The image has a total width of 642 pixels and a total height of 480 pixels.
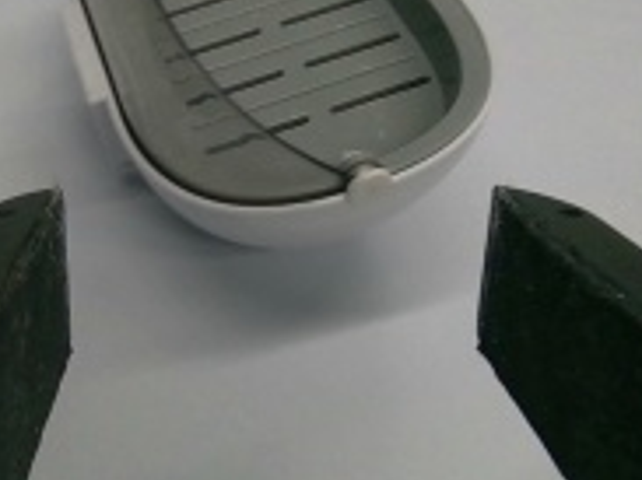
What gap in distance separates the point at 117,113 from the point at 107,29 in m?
0.022

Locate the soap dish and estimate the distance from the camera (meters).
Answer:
[278, 43], 0.198 meters

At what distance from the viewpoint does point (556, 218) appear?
9.8cm

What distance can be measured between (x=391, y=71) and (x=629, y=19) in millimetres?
159

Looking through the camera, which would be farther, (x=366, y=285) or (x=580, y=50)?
(x=580, y=50)

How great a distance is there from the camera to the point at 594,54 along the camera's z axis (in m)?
0.288

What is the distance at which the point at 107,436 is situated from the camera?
160 mm

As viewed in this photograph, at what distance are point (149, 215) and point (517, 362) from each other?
0.394ft

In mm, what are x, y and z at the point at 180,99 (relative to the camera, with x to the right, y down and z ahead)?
(-31, -31, 165)

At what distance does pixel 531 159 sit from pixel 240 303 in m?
0.109

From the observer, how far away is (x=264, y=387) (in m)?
0.177

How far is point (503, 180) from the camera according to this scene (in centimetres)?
23.7

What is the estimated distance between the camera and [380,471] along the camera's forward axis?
174 mm

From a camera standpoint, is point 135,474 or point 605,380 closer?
point 605,380

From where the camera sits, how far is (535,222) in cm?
9.8

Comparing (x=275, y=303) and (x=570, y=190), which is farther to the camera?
(x=570, y=190)

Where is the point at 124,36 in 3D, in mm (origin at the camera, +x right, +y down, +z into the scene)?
(-47, -48, 173)

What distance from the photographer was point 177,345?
0.581ft
